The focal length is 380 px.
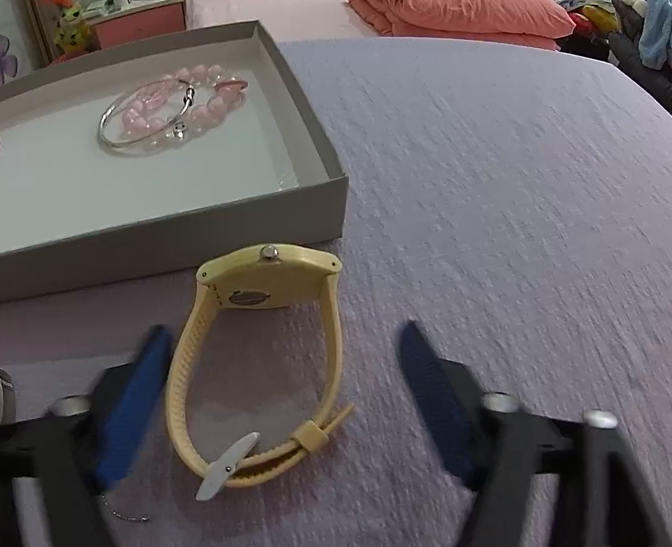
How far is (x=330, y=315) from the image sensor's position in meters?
0.118

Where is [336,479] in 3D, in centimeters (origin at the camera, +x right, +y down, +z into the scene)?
(0.2, 6.7, 11.1)

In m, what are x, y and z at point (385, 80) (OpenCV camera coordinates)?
(0.041, -0.141, 0.255)

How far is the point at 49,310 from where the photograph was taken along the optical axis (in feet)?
0.430

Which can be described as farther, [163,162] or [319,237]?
[163,162]

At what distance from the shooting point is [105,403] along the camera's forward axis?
0.068 meters

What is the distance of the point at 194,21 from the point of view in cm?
109.0

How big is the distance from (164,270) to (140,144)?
10.3 centimetres

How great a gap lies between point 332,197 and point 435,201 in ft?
0.223

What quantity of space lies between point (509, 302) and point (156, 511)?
0.515ft

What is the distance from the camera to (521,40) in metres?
0.962

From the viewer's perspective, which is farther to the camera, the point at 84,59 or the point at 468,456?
the point at 84,59

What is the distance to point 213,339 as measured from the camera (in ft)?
0.444

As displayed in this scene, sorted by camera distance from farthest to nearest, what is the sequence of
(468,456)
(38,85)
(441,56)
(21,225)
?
(441,56)
(38,85)
(21,225)
(468,456)

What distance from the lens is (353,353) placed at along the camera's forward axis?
137 millimetres

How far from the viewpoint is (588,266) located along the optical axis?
0.167 meters

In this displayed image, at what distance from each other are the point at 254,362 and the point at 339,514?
0.062 m

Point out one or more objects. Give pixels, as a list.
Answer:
- thin chain (145, 519)
